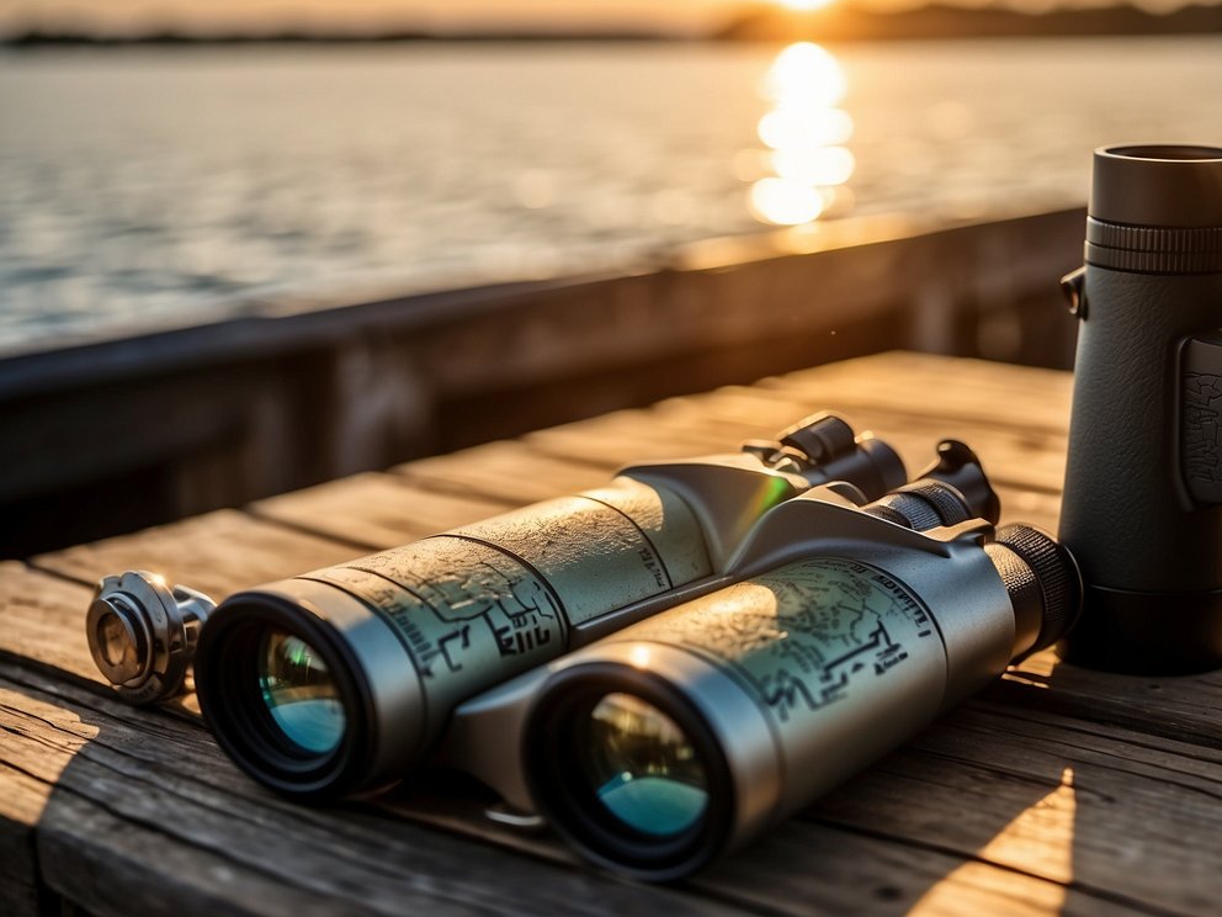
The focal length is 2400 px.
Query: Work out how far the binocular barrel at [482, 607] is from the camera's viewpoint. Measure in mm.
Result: approx. 537mm
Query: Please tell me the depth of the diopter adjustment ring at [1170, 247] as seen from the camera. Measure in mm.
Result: approx. 591mm
